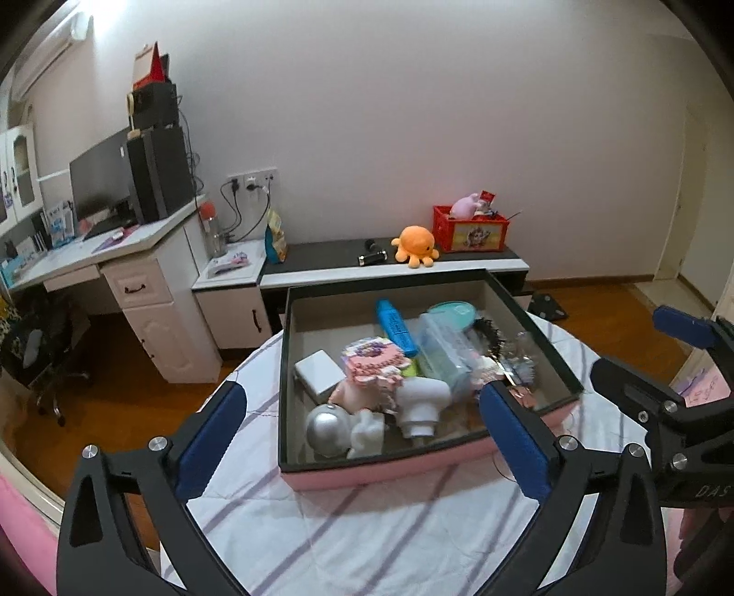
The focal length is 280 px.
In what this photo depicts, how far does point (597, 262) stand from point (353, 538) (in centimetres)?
240.7

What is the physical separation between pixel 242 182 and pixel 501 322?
1219mm

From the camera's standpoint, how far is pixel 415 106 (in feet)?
3.37

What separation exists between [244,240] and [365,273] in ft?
2.17

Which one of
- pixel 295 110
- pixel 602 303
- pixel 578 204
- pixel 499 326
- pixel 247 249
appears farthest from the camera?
pixel 602 303

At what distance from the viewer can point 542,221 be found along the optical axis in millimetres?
1401

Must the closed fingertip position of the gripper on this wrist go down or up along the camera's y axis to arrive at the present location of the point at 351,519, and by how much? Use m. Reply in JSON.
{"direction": "down", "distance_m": 0.140}

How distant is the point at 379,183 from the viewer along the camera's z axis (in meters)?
1.23

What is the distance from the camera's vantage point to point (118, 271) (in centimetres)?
74.7

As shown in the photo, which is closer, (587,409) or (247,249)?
(587,409)

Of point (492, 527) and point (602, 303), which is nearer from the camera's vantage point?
point (492, 527)

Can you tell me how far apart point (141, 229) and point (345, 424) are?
1087 mm

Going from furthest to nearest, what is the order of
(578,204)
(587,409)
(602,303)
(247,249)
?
(602,303) → (578,204) → (247,249) → (587,409)

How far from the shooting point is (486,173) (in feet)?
4.03

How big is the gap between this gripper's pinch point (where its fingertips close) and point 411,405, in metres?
0.12

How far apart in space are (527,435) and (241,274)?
1.13m

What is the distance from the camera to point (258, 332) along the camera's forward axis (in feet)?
3.83

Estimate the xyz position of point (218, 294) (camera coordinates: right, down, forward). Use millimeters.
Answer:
(-564, -30, 1036)

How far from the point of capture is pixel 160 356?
3.310 ft

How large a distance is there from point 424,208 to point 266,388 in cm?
124.2

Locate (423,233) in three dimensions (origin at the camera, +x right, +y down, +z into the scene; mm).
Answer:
(259, -278, 1104)

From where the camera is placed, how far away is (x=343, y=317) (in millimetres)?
373

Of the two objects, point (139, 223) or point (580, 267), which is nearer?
point (139, 223)

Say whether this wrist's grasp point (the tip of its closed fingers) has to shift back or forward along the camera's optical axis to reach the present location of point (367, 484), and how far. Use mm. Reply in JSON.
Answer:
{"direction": "forward", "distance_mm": 74}

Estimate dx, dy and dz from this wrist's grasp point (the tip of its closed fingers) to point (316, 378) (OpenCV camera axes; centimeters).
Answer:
(-4.3, 4.2, 14.5)

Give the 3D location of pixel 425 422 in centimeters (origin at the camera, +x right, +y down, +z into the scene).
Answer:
(5.6, 10.2, 22.0)

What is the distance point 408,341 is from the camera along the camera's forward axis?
30.7 cm
